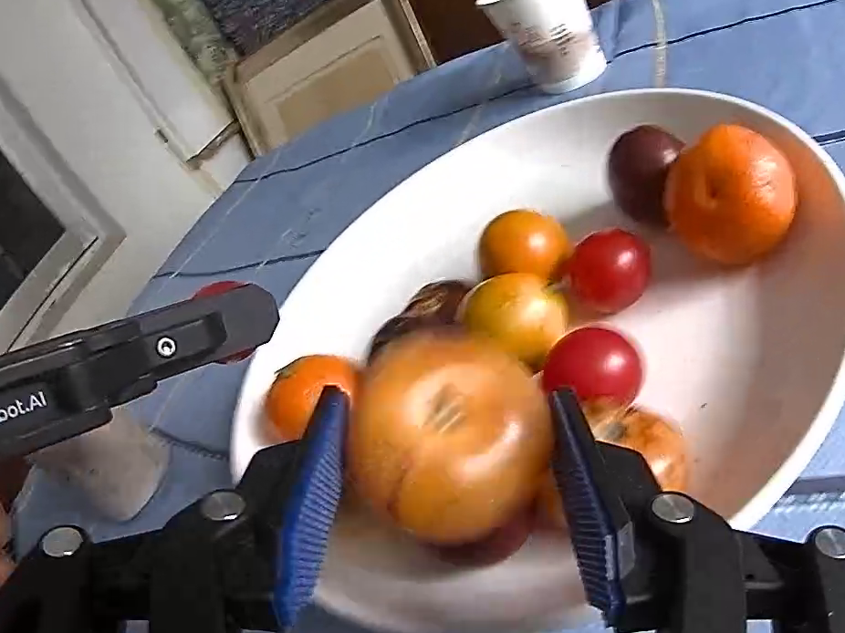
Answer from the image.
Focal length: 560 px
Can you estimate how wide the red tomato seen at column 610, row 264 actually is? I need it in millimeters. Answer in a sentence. My estimate is 30 mm.
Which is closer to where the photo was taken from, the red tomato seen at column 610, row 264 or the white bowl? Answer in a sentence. The white bowl is closer.
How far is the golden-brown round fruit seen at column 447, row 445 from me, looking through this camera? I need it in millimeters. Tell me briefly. About 99 mm.
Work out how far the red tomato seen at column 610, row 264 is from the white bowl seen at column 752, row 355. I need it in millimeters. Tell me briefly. Close to 59 mm.
